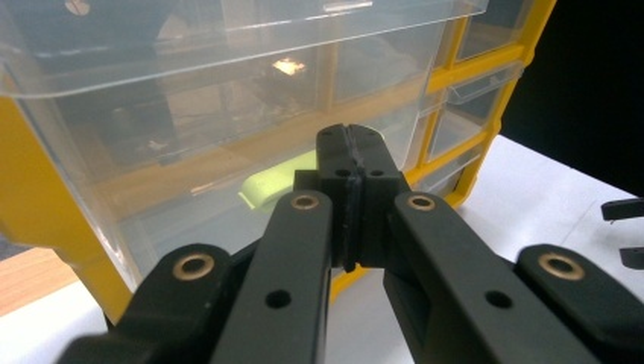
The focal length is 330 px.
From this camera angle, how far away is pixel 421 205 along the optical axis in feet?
0.28

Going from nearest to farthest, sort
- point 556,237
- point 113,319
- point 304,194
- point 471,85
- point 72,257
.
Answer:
1. point 304,194
2. point 72,257
3. point 113,319
4. point 471,85
5. point 556,237

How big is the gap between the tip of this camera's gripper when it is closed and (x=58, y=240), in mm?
102

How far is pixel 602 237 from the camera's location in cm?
42.2

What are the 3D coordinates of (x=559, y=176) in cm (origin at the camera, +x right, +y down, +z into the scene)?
(37.7, -0.9, 51.8)

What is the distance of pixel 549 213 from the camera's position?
450mm

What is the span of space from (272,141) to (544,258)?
118 millimetres

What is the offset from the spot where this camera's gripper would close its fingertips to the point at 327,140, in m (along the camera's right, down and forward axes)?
(-0.003, -0.011, 0.018)

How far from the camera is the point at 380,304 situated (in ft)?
1.09

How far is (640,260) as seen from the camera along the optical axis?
33.3cm

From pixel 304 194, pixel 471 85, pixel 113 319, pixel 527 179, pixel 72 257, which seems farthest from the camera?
pixel 527 179

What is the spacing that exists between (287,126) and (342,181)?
0.07 meters

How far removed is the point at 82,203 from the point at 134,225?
0.02m

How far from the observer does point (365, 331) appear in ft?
1.01

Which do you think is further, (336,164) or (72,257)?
(72,257)

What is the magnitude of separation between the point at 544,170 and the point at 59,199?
0.62 meters

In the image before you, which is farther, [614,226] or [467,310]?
[614,226]

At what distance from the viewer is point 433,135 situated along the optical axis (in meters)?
0.29

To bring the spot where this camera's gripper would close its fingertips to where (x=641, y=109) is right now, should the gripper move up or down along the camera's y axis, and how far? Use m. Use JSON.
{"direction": "up", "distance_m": 0.125}

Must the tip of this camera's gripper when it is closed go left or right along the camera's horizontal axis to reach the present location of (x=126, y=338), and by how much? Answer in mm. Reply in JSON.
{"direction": "left", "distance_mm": 33}

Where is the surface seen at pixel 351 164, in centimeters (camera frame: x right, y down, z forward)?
(0.9, -0.5, 10.1)

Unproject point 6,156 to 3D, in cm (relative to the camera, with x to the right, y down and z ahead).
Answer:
(-9.1, -0.7, 9.4)

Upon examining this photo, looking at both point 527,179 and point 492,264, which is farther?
point 527,179

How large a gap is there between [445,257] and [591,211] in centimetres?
53.3

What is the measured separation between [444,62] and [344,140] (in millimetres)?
162

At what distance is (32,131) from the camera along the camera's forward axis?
94 millimetres

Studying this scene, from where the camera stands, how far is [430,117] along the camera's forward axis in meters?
0.27
